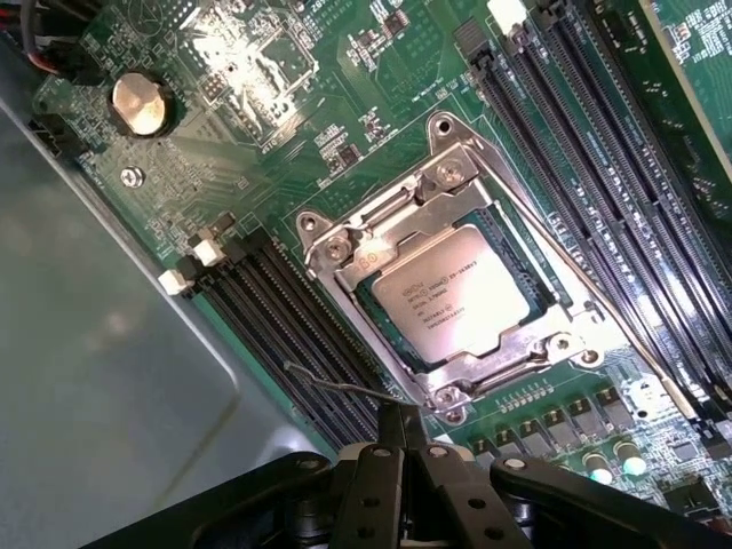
Q1. what is distance of the point at (205, 458) to the camera
[A] 15.6cm
[B] 7.5cm
[C] 32.5cm
A1. A

Q2. the camera and the point at (92, 444) more than 7.3cm apart?
[A] No
[B] Yes
A2. B

Q3. How far is the point at (366, 272) from where the picture was taken?
[A] 15.6cm
[B] 9.3cm
[C] 25.9cm
A3. A

Q4. Compared with the point at (116, 255), is the point at (375, 53) farther from the camera?
[A] Yes
[B] No
A4. B

Q5. What is the distance between the point at (116, 255) and the point at (92, 444), measured point to point?
[A] 13.2cm
[B] 3.9cm
[C] 7.2cm
[D] 2.1cm
A5. C

Q6. Find the depth of the point at (411, 25).
[A] 1.3cm
[B] 13.2cm
[C] 2.8cm
[D] 6.1cm
A6. B

